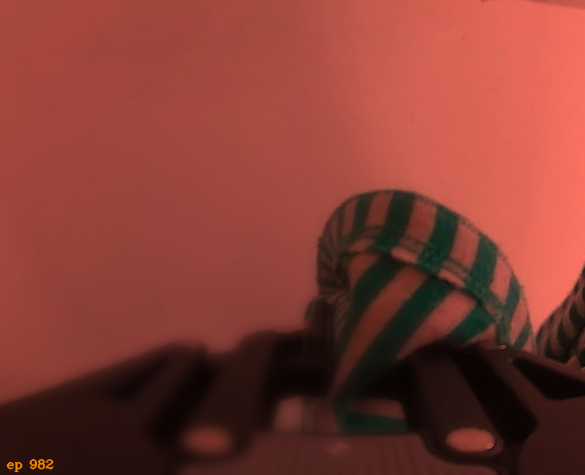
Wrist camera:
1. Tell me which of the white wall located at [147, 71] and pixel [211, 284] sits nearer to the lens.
the white wall located at [147, 71]
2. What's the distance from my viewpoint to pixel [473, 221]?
54.7 centimeters
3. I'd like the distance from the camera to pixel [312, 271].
55.3 centimeters
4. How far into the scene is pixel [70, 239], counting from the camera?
51.9 centimeters
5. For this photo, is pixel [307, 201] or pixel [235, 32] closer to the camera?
pixel [235, 32]
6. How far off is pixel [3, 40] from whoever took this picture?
42.3 centimeters
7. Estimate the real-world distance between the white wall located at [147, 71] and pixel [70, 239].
22.9 centimeters
